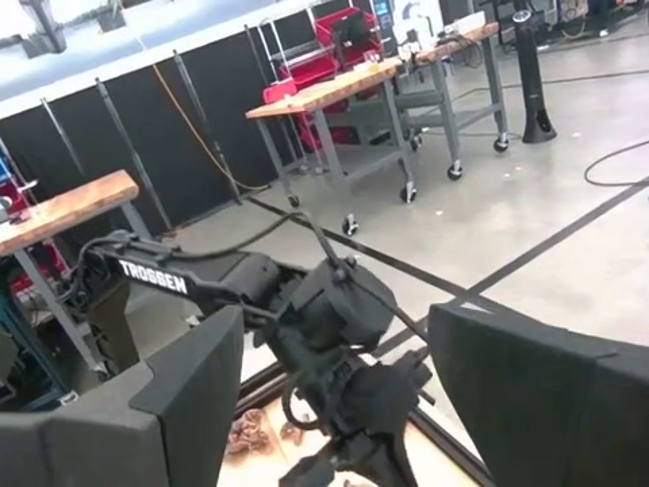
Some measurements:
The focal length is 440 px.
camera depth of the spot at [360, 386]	39 cm
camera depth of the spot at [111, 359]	62 cm
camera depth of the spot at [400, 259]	272 cm
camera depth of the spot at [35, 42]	406 cm
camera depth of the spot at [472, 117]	358 cm
